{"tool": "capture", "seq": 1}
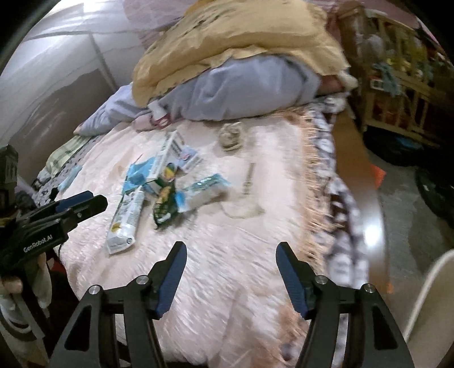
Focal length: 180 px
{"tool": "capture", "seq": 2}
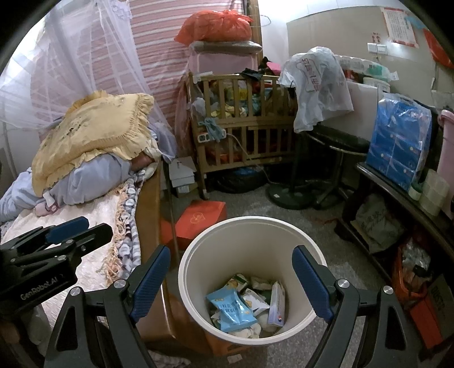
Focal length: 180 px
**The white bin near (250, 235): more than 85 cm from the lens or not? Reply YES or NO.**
NO

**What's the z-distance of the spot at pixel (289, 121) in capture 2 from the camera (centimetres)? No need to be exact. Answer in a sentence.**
The depth of the spot at pixel (289, 121) in capture 2 is 109 cm.

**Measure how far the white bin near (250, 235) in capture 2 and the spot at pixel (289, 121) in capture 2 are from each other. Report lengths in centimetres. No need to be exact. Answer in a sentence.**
From the white bin near (250, 235) in capture 2 to the spot at pixel (289, 121) in capture 2 it is 101 cm.

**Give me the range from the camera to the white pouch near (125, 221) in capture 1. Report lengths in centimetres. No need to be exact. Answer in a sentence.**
Relative to the camera, the white pouch near (125, 221) in capture 1 sits at a depth of 25 cm.

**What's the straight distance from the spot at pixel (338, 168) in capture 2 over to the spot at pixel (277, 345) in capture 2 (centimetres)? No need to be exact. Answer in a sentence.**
The actual distance between the spot at pixel (338, 168) in capture 2 and the spot at pixel (277, 345) in capture 2 is close to 111 cm.

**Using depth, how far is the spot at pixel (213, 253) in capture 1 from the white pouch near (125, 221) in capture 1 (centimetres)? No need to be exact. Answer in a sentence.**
As the crow flies, the spot at pixel (213, 253) in capture 1 to the white pouch near (125, 221) in capture 1 is 17 cm.

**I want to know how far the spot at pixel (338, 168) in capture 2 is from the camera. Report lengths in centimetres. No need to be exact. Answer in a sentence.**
Looking through the camera, the spot at pixel (338, 168) in capture 2 is about 103 cm away.

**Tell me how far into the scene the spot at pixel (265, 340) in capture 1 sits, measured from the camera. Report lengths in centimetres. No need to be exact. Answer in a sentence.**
The distance from the camera to the spot at pixel (265, 340) in capture 1 is 12 cm.

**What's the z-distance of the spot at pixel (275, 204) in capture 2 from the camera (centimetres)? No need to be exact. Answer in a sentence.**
The spot at pixel (275, 204) in capture 2 appears at a camera distance of 116 cm.

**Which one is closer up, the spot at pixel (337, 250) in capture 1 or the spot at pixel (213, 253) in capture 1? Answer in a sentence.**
Depth-wise, of the spot at pixel (337, 250) in capture 1 and the spot at pixel (213, 253) in capture 1, the nearer is the spot at pixel (337, 250) in capture 1.

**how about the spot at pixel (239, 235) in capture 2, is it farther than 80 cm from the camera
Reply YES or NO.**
NO

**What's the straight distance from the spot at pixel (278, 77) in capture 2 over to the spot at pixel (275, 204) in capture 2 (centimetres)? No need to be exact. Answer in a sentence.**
The distance of the spot at pixel (278, 77) in capture 2 from the spot at pixel (275, 204) in capture 2 is about 86 cm.

